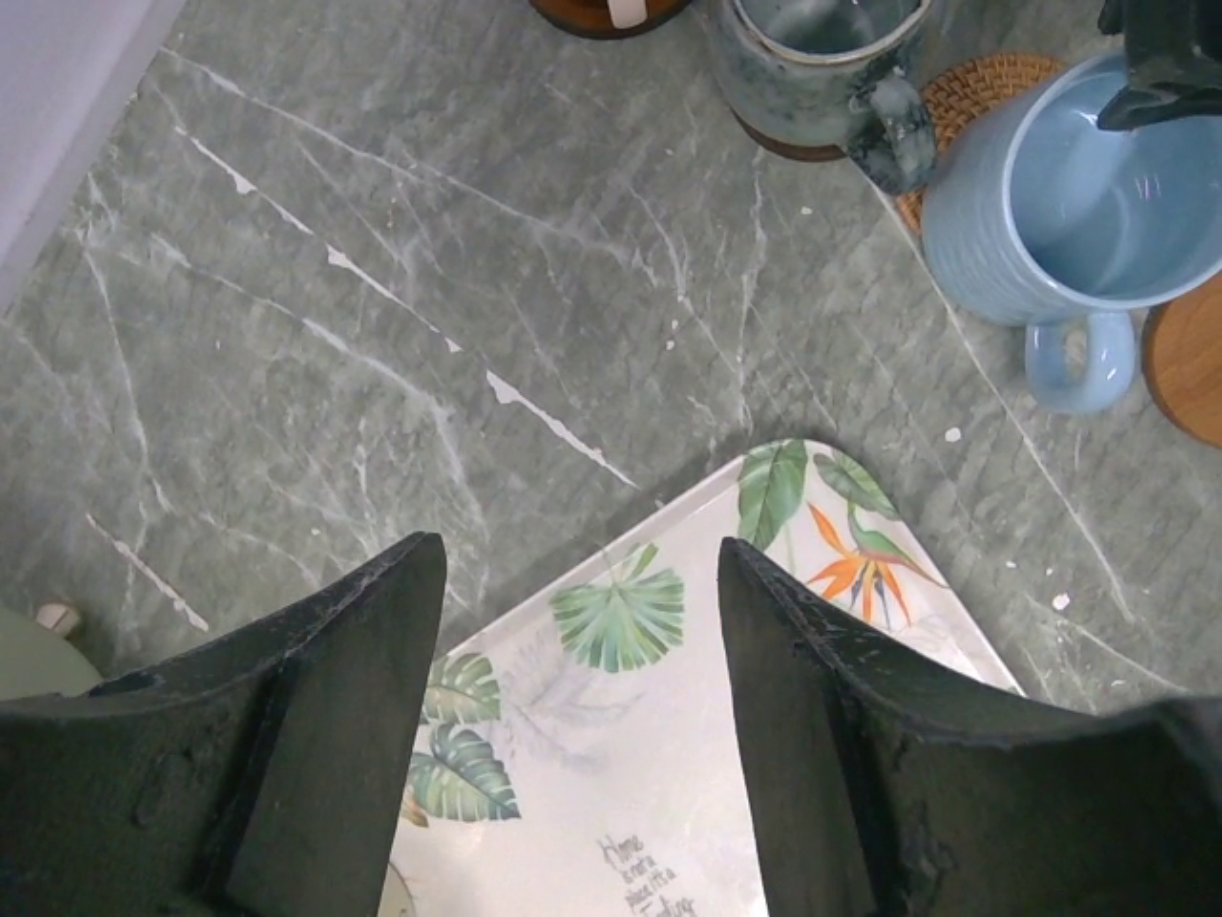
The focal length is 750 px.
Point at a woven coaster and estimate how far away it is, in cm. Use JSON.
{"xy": [974, 86], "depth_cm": 34.7}
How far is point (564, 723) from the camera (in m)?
0.397
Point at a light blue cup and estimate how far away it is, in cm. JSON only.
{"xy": [1058, 218], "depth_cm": 33.8}
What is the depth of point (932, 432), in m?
0.363
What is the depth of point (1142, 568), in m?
0.350
